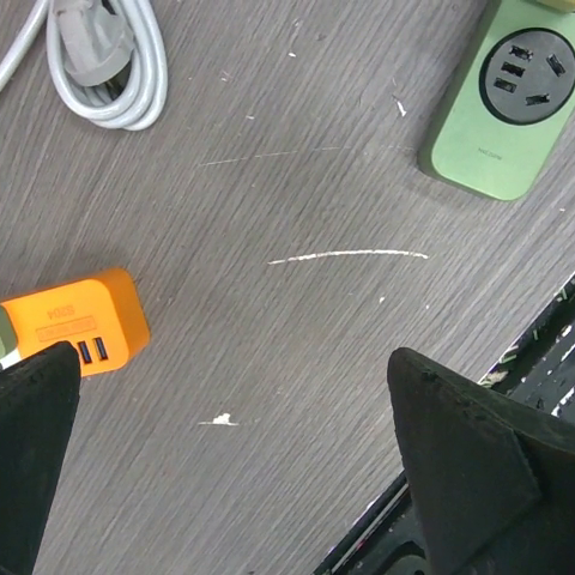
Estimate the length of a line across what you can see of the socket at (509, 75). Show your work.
True span ~ 4.8 cm
Edges: (466, 53), (573, 110)
Span in pixels = sqrt((573 - 466)**2 + (110 - 53)**2) = 121 px
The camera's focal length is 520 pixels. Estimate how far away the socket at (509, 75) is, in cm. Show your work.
Distance from the camera = focal length * true span / span in pixels = 520 * 4.8 / 121 = 20.6 cm
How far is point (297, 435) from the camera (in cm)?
29.5
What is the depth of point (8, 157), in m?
0.279
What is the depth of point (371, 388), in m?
0.281
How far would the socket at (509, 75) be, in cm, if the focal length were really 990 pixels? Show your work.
Distance from the camera = focal length * true span / span in pixels = 990 * 4.8 / 121 = 39.3 cm
